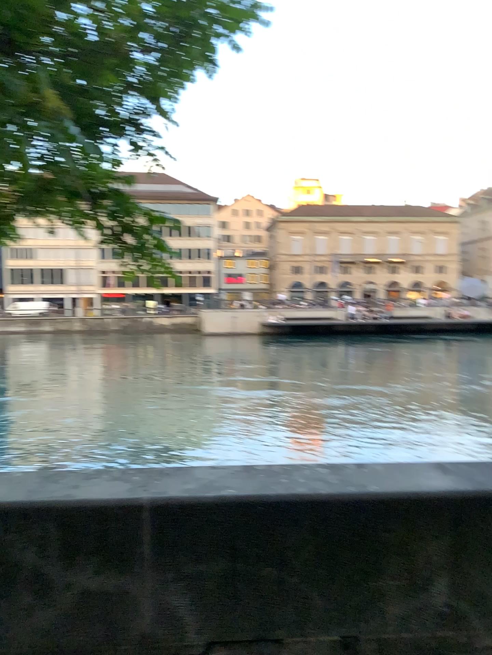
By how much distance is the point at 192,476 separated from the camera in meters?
2.34

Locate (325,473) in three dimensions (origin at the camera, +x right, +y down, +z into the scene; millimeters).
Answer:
(347, 660, 2334)

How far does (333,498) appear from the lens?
224 centimetres

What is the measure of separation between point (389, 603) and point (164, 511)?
102 cm

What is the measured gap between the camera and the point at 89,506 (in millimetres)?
2184

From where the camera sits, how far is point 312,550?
2234 millimetres

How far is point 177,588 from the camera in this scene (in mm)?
2211

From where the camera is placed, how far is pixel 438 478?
228cm

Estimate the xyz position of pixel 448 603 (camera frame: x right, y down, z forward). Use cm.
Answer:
(85, 119, 228)

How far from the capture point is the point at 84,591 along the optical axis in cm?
219

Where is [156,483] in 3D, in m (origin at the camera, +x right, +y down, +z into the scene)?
(-0.38, 0.70, 2.31)

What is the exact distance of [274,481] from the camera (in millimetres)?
2320

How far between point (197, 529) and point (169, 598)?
1.00 feet

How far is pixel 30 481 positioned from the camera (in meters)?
2.29

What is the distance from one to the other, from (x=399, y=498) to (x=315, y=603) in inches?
21.9
